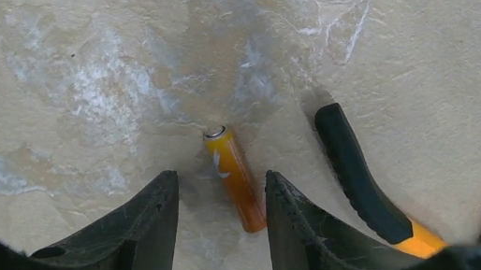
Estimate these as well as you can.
Q1. Straight-line distance, gripper fingertips to the orange battery?
A1. about 14 millimeters

